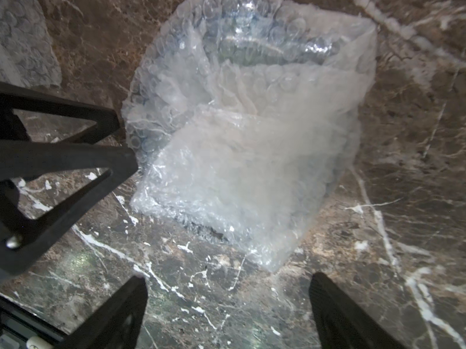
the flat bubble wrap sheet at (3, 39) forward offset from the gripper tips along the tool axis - 6 inches.
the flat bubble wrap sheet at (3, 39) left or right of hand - Left.
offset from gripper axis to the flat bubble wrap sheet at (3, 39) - Left by 8 inches, up by 4 inches.
